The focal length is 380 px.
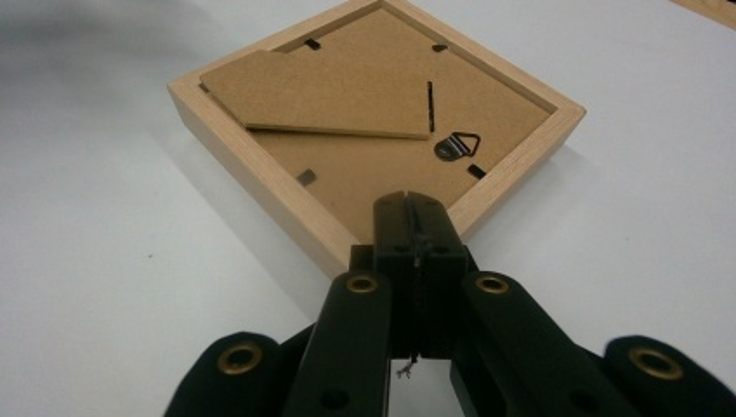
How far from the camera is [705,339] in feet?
0.450

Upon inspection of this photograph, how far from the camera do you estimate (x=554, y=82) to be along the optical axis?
211 mm

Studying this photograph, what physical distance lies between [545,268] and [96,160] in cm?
19.3

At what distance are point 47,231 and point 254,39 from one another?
0.140 metres

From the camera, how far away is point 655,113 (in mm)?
203

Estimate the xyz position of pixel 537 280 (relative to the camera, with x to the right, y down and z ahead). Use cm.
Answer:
(6.6, 2.8, 14.5)

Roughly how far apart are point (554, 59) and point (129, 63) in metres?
0.238

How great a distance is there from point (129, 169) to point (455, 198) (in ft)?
0.447

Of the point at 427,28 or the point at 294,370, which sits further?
the point at 427,28

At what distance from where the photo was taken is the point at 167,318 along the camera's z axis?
128 millimetres

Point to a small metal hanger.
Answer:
[453, 146]

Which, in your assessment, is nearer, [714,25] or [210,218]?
[210,218]

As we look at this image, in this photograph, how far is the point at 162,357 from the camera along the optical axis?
0.122m

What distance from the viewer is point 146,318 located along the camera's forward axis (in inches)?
5.03

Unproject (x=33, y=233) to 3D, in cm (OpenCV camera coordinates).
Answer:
(-12.6, 1.0, 14.2)

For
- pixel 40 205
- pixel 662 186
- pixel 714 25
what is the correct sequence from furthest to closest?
pixel 714 25 → pixel 662 186 → pixel 40 205

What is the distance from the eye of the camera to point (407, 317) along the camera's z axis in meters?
0.073

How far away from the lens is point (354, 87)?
15.0cm

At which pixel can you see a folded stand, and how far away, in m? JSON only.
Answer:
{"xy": [322, 92], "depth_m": 0.146}
